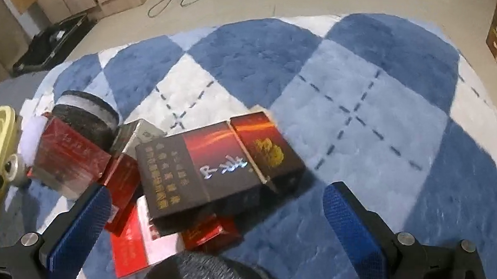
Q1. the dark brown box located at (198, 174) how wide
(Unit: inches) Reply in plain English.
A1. From the image, the width of the dark brown box located at (198, 174) is estimated at 2.5 in.

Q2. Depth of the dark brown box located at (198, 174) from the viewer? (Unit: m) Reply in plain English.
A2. The range from the camera to the dark brown box located at (198, 174) is 0.144 m.

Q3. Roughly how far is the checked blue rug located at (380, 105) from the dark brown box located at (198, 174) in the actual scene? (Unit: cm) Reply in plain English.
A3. As the crow flies, the checked blue rug located at (380, 105) to the dark brown box located at (198, 174) is 14.4 cm.

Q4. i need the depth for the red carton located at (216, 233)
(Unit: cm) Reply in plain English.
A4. From the viewpoint of this photo, the red carton located at (216, 233) is 14.2 cm away.

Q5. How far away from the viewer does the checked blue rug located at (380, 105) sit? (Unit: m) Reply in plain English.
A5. Relative to the camera, the checked blue rug located at (380, 105) sits at a depth of 0.171 m.

